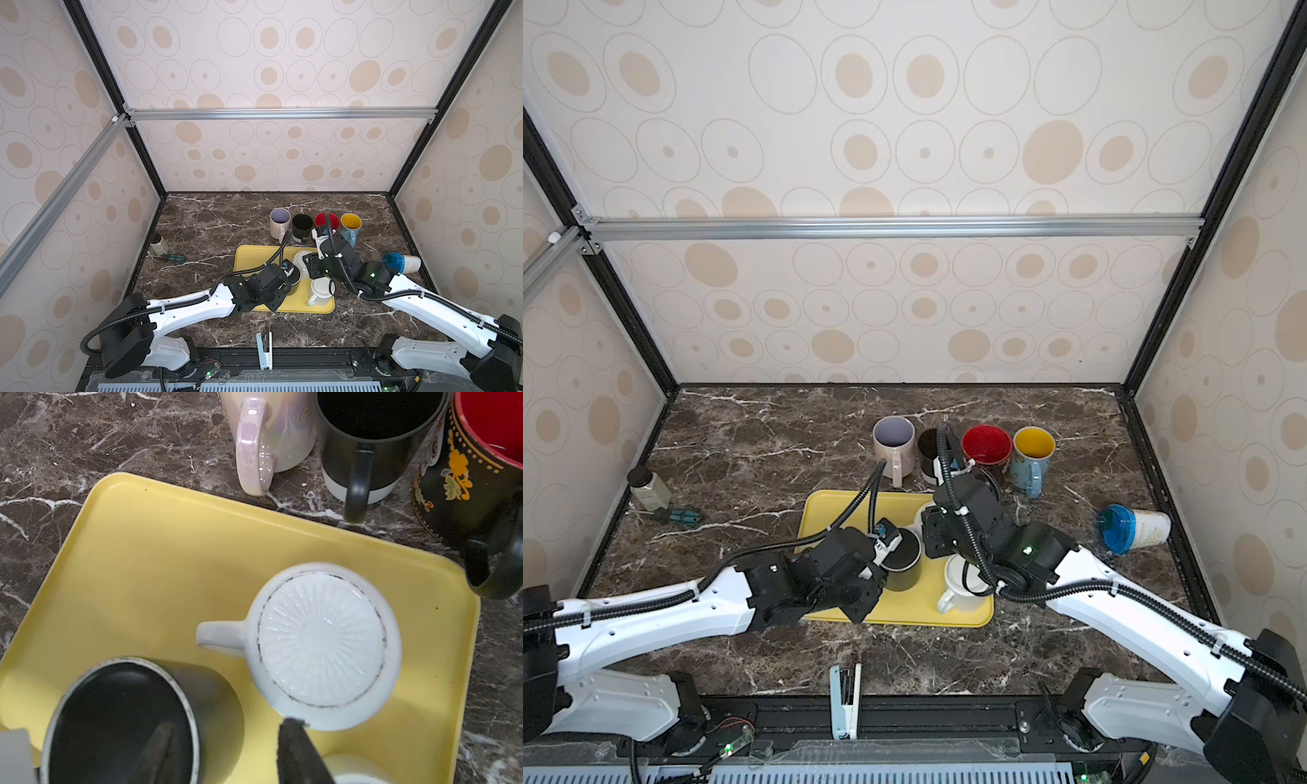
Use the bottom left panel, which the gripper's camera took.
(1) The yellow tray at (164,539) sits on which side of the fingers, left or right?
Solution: left
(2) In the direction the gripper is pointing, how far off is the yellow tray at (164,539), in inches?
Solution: 9.9 inches
